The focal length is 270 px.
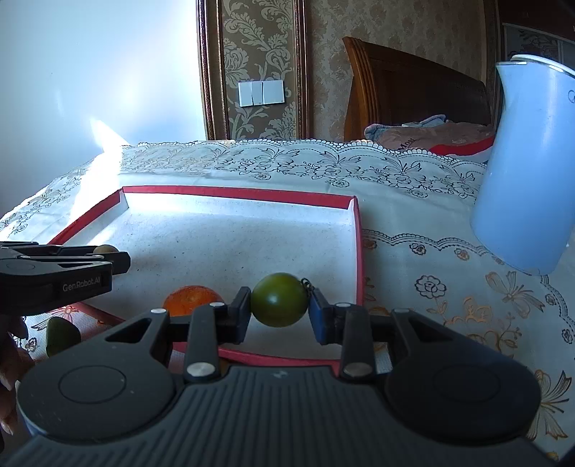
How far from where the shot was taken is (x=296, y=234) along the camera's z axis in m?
0.272

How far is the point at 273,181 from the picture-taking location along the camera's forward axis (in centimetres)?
39.4

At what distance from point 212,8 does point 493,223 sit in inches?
36.34

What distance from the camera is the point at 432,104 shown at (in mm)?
1230

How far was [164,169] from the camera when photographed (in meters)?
0.471

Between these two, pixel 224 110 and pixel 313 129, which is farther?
pixel 313 129

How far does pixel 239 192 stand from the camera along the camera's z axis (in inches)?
11.66

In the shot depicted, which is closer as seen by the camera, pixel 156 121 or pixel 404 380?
pixel 404 380

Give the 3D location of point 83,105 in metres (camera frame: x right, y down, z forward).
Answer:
(-0.655, -0.411, 0.641)

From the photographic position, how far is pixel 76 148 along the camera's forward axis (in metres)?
0.696

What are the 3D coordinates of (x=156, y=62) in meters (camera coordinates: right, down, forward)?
(-0.403, -0.544, 0.686)

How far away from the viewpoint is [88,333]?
0.167 metres

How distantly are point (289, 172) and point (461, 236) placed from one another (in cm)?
27.5

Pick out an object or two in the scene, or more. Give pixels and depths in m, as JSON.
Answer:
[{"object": "green tomato", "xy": [279, 299], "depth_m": 0.126}]

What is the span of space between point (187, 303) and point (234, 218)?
0.154 metres

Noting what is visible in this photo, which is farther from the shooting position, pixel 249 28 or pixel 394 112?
pixel 394 112

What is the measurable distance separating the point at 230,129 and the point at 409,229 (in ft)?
2.495

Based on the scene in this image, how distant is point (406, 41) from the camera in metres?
1.089
